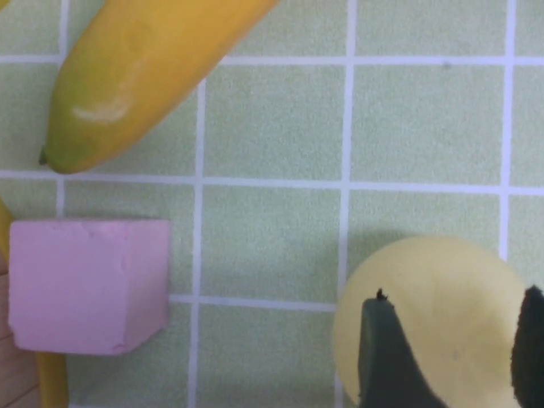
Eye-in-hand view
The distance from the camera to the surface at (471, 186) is 0.163m.
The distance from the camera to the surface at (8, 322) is 0.139m.
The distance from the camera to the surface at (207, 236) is 0.172m.
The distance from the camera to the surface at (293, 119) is 0.170m.
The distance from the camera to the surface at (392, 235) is 0.165m.
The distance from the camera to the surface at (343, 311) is 0.144m.
